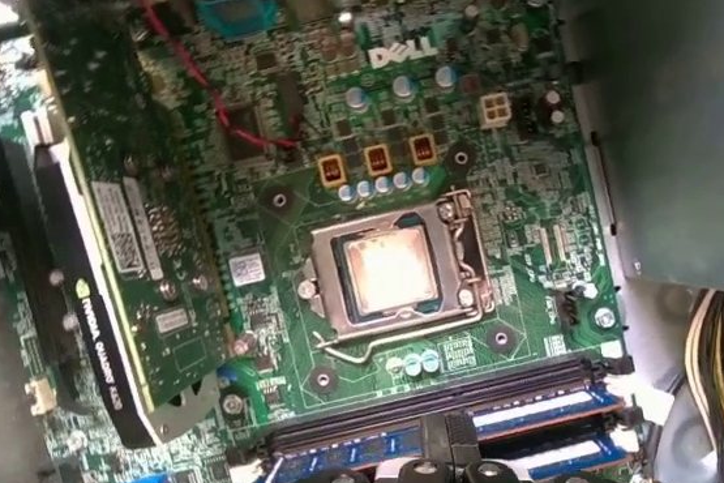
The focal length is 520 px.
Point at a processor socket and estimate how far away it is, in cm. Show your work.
Location: (386, 273)
Edge pixels: (311, 304), (481, 256)
Span in pixels = sqrt((481 - 311)^2 + (304 - 256)^2) = 177 px
Actual span: about 7.2 cm
Distance from the camera = focal length * actual span / span in pixels = 520 * 7.2 / 177 = 21.2 cm
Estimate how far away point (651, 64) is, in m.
0.163
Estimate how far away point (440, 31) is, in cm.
20.5
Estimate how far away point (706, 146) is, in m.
0.145
